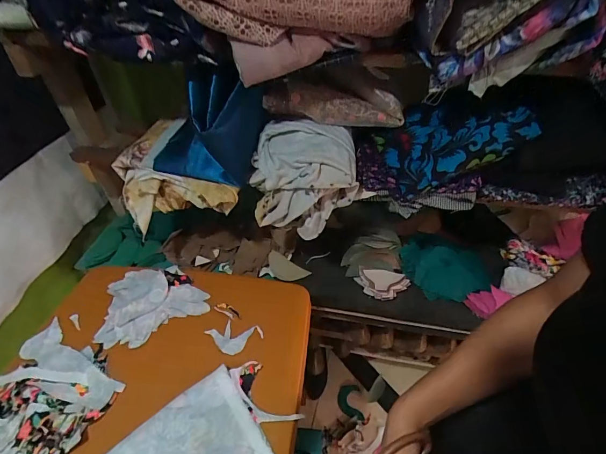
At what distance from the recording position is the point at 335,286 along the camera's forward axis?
0.807m

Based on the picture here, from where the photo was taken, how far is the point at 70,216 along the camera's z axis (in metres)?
0.960

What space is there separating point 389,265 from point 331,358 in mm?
630

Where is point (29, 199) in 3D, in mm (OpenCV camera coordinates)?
(-643, -64, 842)

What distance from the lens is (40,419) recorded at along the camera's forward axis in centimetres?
51.7

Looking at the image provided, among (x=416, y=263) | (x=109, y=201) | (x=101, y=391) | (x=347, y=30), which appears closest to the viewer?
(x=347, y=30)

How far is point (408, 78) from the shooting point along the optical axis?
0.624 metres

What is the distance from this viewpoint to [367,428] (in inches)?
45.86

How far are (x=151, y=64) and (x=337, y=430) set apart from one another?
3.746 ft

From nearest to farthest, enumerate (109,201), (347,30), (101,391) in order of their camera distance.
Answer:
1. (347,30)
2. (101,391)
3. (109,201)

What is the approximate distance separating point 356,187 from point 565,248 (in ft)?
2.048

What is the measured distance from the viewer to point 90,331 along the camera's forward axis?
0.648 metres

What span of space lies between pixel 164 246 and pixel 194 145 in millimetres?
344

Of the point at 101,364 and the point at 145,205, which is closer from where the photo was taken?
the point at 101,364

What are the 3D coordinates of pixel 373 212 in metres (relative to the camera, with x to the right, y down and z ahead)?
(0.194, -0.039, 0.991)

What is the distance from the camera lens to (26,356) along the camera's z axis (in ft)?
1.994

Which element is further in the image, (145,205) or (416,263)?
(416,263)

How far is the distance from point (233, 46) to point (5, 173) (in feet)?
1.986

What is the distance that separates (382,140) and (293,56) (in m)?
0.226

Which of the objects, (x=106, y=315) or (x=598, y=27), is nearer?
(x=598, y=27)

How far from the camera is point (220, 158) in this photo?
1.992 feet

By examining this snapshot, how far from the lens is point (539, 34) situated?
43.9 centimetres

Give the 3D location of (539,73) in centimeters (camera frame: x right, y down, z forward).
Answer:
(32.5, -21.2, 49.2)
